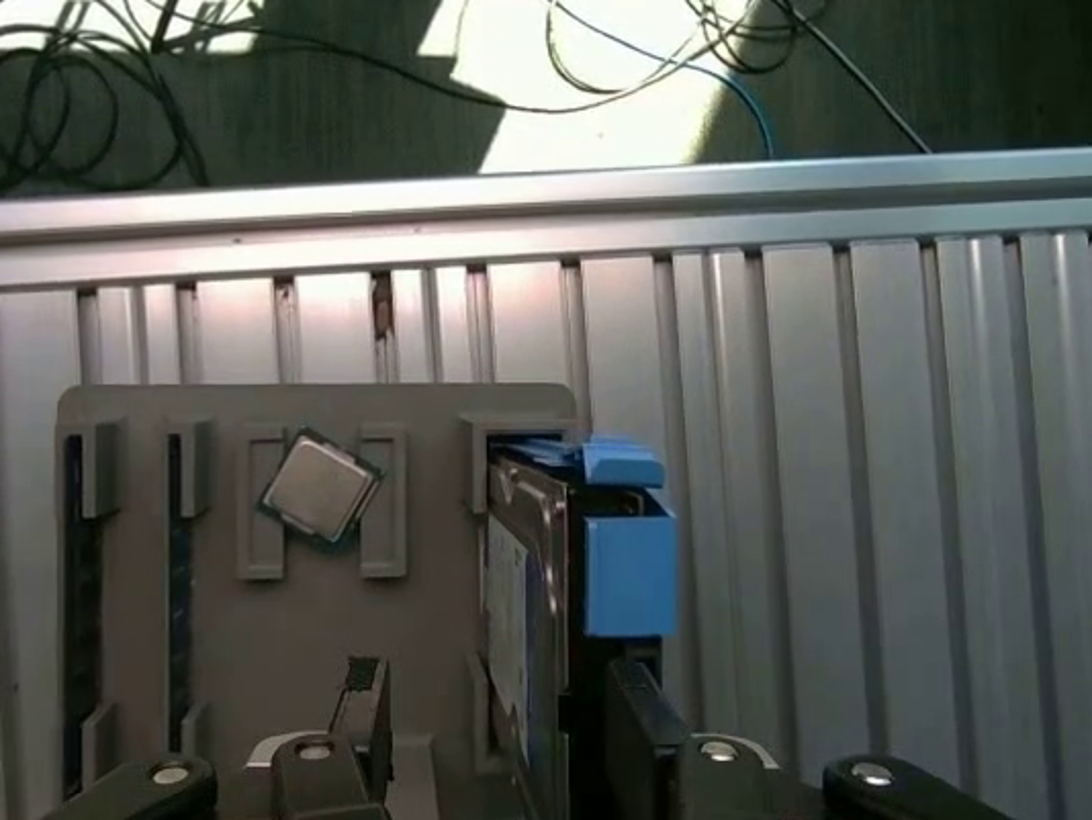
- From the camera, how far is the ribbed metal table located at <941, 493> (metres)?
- The camera is 0.349 m from the ribbed metal table located at <941, 493>.
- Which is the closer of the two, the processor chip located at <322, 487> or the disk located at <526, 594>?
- The disk is closer to the camera.
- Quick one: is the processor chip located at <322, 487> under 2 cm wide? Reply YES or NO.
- NO
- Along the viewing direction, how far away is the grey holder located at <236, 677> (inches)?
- 12.5 in from the camera.
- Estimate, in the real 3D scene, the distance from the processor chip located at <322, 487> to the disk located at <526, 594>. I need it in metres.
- Looks like 0.123 m.
